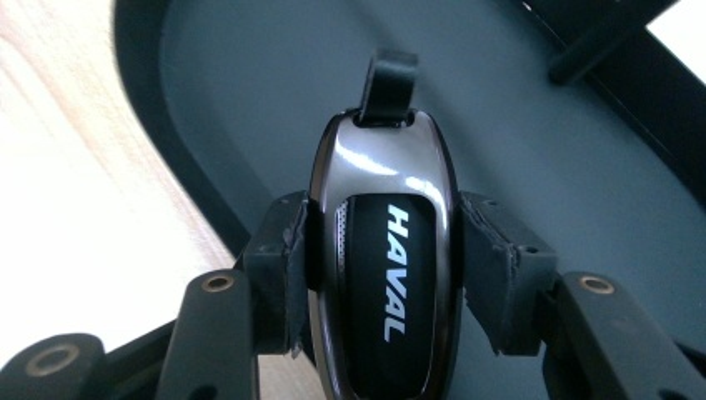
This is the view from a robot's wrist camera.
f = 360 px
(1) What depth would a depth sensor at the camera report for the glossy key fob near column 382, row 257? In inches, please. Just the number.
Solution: 3.3
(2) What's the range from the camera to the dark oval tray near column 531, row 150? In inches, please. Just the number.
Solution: 5.7
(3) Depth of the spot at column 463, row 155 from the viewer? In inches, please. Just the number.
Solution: 5.8
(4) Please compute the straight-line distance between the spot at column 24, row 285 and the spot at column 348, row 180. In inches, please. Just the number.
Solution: 6.3
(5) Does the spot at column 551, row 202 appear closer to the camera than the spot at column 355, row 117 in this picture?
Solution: Nope
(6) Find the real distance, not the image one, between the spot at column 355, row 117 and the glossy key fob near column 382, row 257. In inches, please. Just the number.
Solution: 1.4
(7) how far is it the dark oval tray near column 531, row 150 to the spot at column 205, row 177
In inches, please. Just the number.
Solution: 5.3
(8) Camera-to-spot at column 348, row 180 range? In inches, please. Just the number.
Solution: 3.3
